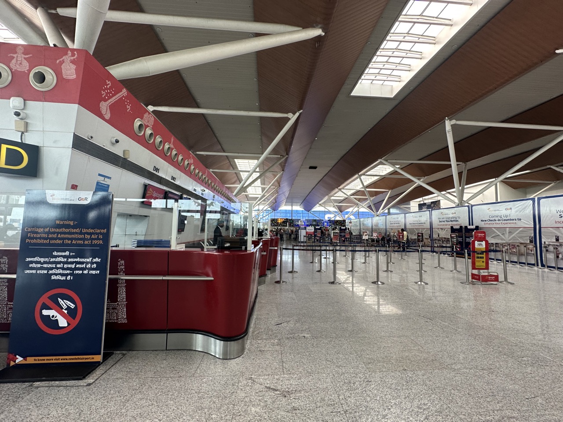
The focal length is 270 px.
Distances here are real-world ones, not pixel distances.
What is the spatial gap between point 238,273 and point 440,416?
2327mm

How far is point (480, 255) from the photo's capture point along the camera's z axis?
334 inches

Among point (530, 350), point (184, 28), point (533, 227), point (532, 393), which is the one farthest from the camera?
point (533, 227)

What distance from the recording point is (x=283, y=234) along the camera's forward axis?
35688mm

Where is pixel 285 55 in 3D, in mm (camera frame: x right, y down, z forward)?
(130, -4862, 8422)

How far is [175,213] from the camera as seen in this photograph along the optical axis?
364 cm

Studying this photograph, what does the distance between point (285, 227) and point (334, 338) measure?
51.8 m

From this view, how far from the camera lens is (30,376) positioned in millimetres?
2609

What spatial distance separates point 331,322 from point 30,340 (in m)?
3.87

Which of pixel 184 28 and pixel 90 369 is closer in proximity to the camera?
pixel 90 369

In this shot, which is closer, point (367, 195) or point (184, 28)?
point (184, 28)

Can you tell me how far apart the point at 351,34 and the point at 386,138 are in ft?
33.7

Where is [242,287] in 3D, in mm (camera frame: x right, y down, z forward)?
(-489, 964, 3393)

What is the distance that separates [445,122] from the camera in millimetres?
12969

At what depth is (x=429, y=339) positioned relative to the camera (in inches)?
149

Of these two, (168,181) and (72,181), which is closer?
(72,181)

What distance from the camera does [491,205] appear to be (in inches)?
578

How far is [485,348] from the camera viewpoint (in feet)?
11.5

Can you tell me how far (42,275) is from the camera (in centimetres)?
286

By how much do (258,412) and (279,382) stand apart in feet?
1.66

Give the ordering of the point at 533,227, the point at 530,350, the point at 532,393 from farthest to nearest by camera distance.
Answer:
the point at 533,227 > the point at 530,350 > the point at 532,393

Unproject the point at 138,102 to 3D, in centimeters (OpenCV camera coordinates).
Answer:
(-307, -233, 579)

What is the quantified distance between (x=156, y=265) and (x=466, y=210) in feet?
60.2
